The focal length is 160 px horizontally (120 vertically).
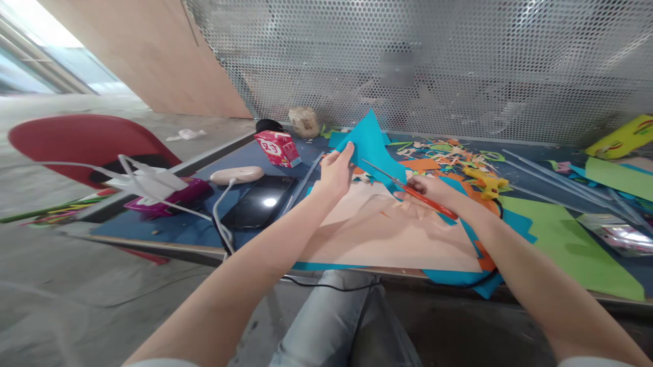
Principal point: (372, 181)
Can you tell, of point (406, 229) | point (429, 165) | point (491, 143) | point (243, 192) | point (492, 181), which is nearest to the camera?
point (406, 229)

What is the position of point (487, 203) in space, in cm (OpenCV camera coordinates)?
(25.0, 6.3, 35.1)

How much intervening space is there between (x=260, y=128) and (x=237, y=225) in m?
0.427

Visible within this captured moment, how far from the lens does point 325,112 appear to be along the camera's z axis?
0.591 m

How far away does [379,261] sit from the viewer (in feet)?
0.781

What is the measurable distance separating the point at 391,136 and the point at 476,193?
410 mm

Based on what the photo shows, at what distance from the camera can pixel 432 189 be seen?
255 mm

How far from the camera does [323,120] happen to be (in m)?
0.605

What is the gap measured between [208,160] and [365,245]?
56.0cm

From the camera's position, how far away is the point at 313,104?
58.5cm

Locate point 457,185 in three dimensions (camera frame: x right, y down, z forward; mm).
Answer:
(208, 13, 399)

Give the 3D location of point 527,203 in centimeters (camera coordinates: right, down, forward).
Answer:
(34.2, 6.3, 35.7)

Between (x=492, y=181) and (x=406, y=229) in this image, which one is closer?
(x=406, y=229)

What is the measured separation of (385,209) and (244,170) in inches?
13.26

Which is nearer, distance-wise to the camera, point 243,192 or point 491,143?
point 243,192

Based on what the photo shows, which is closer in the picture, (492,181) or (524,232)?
(524,232)

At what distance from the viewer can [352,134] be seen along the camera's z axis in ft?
0.842

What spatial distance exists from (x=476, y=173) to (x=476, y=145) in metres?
0.257

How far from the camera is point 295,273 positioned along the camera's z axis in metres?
0.908

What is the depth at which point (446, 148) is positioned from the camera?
0.540 metres

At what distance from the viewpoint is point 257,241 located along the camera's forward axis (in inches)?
8.07

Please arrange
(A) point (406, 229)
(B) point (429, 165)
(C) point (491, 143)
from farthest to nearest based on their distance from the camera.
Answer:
(C) point (491, 143)
(B) point (429, 165)
(A) point (406, 229)

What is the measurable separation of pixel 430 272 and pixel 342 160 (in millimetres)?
253
